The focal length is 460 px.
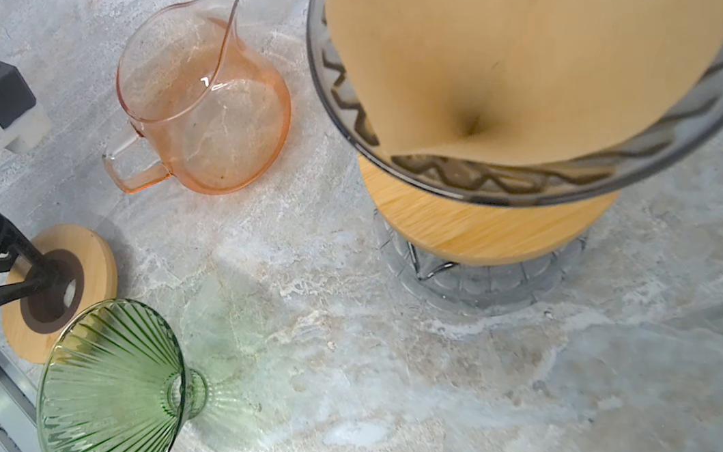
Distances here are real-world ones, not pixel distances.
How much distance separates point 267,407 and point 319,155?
0.162 meters

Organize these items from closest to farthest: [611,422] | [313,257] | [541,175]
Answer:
[541,175] < [611,422] < [313,257]

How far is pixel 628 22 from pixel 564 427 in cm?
18.8

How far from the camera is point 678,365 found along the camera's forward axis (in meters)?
0.253

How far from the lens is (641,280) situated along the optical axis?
26.6 centimetres

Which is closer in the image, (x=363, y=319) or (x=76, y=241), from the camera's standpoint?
(x=363, y=319)

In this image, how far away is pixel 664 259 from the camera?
26.7cm

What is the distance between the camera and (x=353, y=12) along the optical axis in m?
0.137

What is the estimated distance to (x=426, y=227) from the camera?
0.182m

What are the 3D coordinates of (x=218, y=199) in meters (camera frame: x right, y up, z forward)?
(-0.109, 0.018, 0.329)

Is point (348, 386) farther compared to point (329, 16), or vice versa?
point (348, 386)

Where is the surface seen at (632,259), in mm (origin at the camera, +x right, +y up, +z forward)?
(138, -17, 270)

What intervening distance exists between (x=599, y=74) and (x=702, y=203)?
6.63 inches

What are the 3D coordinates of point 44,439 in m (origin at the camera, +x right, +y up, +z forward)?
(-0.172, -0.109, 0.220)

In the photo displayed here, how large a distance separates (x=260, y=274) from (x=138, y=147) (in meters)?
0.156

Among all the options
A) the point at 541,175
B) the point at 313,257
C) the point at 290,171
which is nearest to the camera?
the point at 541,175

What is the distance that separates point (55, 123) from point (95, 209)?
105mm

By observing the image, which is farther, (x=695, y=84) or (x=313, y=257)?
(x=313, y=257)

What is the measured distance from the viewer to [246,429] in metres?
0.279

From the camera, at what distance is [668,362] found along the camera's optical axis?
0.253 m

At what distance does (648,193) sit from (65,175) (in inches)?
16.53

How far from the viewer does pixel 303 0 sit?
1.189 feet

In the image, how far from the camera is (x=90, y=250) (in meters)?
0.309
